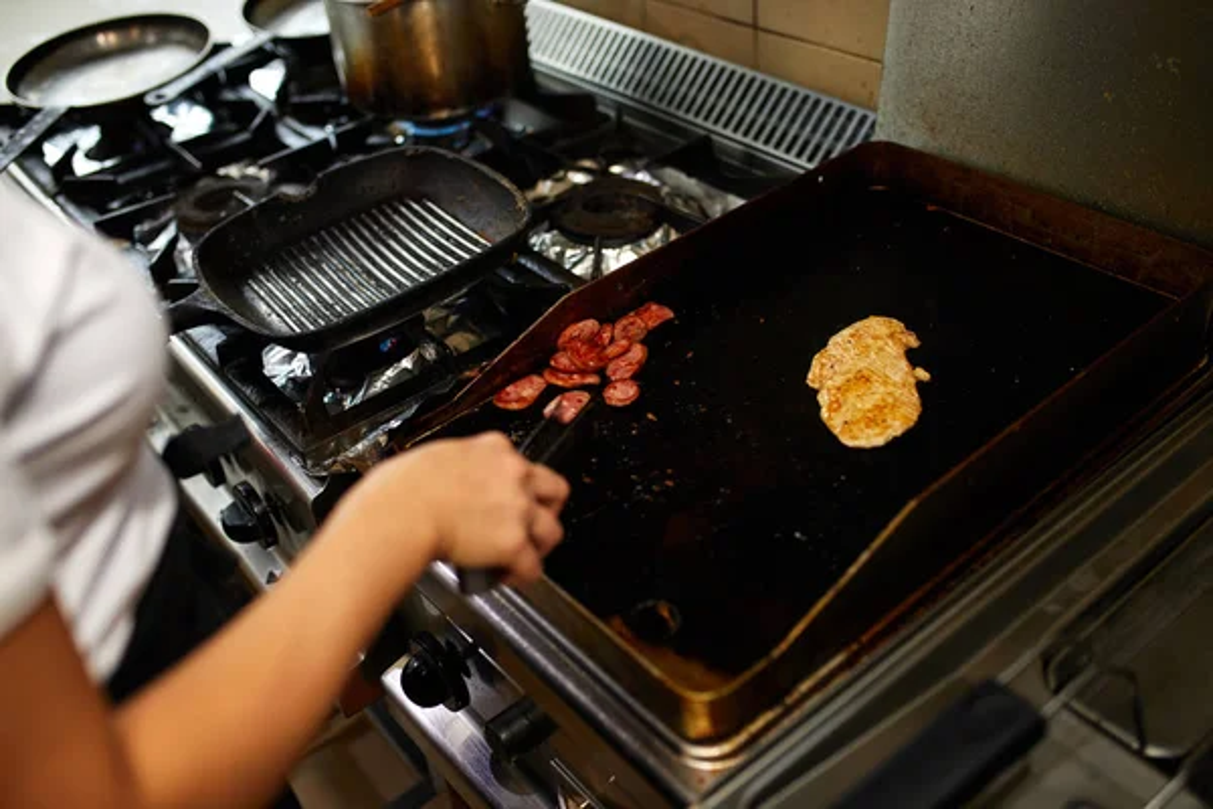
Can the hand, opened 25 centimetres, get around the meat slice located at (868,383)?
=> Yep.
